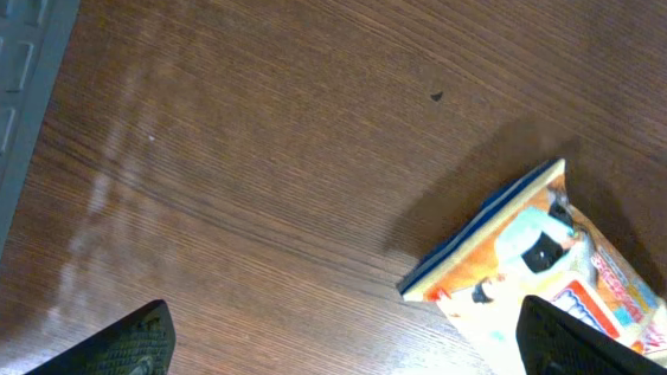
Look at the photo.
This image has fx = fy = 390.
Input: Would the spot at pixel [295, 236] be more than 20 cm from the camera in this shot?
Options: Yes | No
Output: Yes
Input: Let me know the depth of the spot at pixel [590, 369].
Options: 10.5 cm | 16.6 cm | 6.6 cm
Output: 6.6 cm
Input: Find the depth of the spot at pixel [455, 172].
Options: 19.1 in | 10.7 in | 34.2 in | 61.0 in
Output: 10.7 in
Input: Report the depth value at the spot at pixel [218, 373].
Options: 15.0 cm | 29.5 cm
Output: 29.5 cm
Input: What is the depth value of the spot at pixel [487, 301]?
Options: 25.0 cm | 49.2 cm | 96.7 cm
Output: 25.0 cm
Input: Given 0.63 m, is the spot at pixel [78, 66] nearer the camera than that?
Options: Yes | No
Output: Yes
